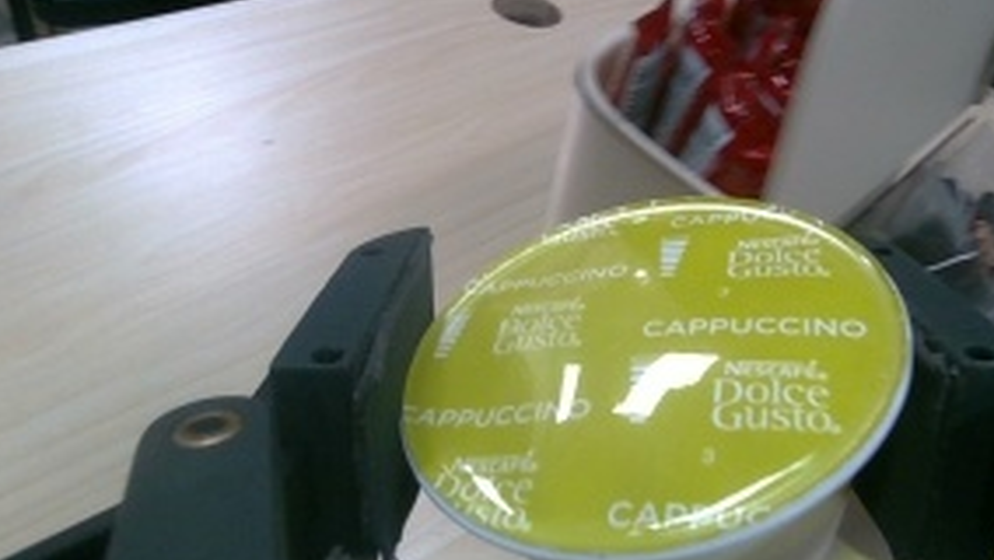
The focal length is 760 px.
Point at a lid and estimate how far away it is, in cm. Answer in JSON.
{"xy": [656, 383], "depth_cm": 7.5}
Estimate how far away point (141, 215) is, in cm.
32.0
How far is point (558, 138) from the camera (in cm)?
42.2
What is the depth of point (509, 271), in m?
0.094
